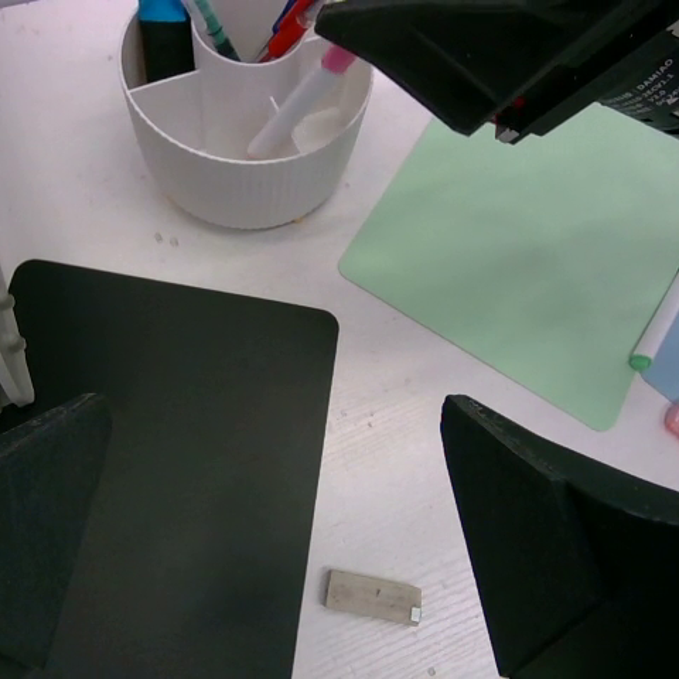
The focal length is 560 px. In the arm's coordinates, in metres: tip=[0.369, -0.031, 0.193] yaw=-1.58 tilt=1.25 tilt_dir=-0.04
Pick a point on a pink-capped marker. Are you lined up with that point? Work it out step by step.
Pink-capped marker: at (299, 106)
Going straight down, the gripper lands at: (257, 491)
Gap right in the image ≈ 0.013 m
Gap up in the image ≈ 0.176 m
Image right, in the arm's axes = (cos(yaw), sin(yaw)) = (cos(-1.58), sin(-1.58)) = (-0.009, -1.000)
Image up, in the arm's axes = (-sin(yaw), cos(yaw)) = (1.000, -0.009)
Move = gap right × image right + gap up × image up = 0.013 × (-0.009, -1.000) + 0.176 × (1.000, -0.009) = (0.176, -0.015) m
Goal = tip + move = (0.369, -0.031) + (0.176, -0.015) = (0.545, -0.046) m
Length of the move = √(0.176² + (-0.015)²) = 0.177 m
Lined up (within 0.02 m)? 0.177 ≥ 0.02, so no
